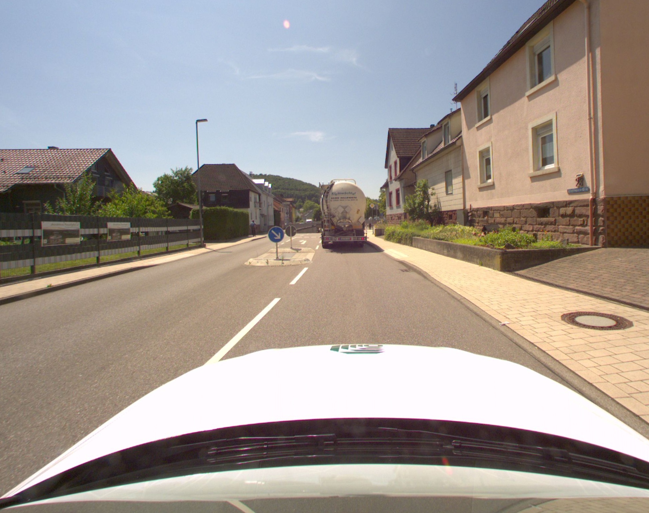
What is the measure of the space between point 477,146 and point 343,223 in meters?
7.45

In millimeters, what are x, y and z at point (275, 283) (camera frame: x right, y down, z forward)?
(-1166, 634, 8302)

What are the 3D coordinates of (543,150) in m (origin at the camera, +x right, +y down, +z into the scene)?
(7.67, -3.62, 10.34)

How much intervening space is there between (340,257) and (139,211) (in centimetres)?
1310

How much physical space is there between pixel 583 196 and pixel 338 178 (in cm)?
1128

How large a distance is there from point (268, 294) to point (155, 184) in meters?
36.4

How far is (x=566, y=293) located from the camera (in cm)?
547

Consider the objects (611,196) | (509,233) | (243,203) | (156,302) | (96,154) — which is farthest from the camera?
(243,203)

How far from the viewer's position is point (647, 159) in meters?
7.68

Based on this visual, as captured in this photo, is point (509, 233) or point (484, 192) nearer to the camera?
point (509, 233)

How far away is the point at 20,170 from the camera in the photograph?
2969 cm

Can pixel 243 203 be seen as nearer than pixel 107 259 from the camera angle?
No

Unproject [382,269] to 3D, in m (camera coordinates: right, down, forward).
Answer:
(1.86, 0.39, 10.11)

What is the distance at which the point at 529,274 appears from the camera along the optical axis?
7357 millimetres

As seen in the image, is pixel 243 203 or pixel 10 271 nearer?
pixel 10 271

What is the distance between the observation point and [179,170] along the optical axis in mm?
36789

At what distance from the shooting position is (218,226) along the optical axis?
2693cm

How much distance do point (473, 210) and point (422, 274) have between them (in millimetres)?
8405

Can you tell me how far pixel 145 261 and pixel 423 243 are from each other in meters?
11.8

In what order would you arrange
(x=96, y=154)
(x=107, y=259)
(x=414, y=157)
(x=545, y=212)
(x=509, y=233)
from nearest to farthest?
(x=509, y=233) < (x=545, y=212) < (x=107, y=259) < (x=414, y=157) < (x=96, y=154)

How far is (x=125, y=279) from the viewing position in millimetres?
9556

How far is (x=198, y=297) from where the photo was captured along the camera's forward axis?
22.9 feet

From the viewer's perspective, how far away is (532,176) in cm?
1057
